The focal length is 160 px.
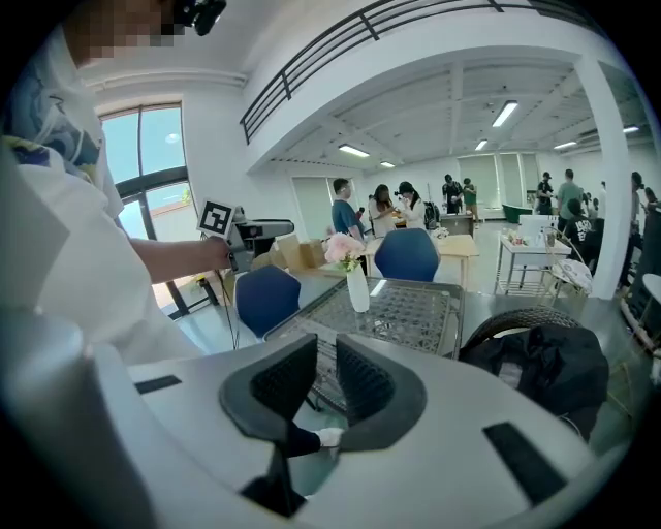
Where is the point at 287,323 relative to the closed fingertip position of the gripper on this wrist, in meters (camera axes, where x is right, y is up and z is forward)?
(-0.176, -0.222, 0.532)

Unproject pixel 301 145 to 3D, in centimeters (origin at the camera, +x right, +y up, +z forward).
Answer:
(-63.8, 257.4, 296.9)

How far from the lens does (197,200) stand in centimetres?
236.5

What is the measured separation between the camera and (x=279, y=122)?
191.1 centimetres

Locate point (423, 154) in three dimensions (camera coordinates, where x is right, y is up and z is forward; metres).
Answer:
(3.316, 3.748, 4.358)

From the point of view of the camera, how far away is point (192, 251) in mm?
265

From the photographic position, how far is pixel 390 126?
2591 mm

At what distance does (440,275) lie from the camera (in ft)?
7.291

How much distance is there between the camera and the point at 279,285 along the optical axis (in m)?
1.033

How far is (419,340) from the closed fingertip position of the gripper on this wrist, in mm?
453

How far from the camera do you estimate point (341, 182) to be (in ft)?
5.946

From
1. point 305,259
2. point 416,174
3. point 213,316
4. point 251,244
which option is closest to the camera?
point 251,244

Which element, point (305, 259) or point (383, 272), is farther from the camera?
point (305, 259)

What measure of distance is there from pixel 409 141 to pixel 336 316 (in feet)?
16.356

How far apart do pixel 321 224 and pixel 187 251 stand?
4843 mm

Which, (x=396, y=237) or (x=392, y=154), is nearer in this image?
(x=396, y=237)

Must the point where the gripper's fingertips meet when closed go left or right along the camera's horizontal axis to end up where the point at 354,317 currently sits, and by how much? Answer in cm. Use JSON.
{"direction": "right", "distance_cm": 10.7}

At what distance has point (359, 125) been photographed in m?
2.483

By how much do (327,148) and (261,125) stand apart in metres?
1.687

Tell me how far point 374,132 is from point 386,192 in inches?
73.52

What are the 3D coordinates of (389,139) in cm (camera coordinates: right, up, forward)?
(157.2, 316.3, 332.2)

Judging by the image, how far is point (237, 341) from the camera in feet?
5.371

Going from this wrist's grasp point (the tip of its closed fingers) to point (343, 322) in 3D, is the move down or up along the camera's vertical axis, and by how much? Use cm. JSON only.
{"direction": "down", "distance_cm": 19.1}

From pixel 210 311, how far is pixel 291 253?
2313 mm

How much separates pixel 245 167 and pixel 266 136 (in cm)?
107.5

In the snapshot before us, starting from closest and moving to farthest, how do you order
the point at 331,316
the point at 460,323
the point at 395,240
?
the point at 460,323 < the point at 331,316 < the point at 395,240

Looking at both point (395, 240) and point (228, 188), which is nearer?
point (395, 240)
